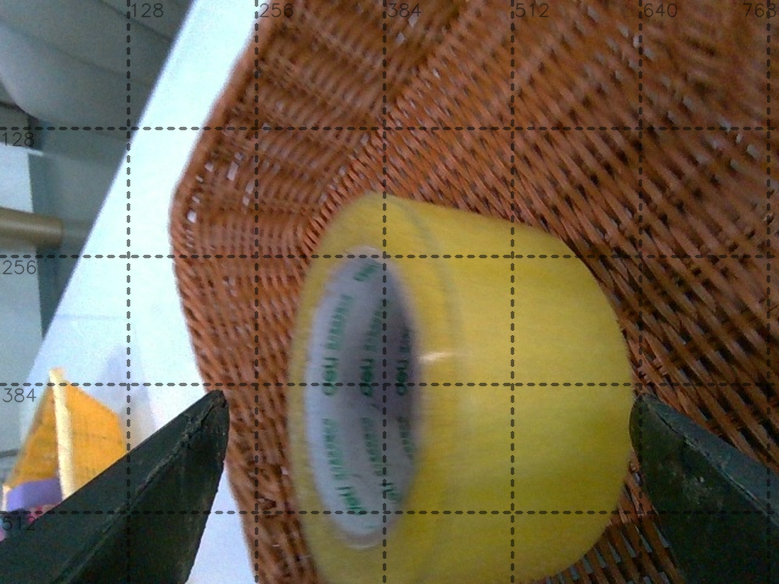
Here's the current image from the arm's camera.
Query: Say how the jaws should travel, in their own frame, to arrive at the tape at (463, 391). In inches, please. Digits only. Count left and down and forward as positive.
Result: -0.2, -0.3, -0.2
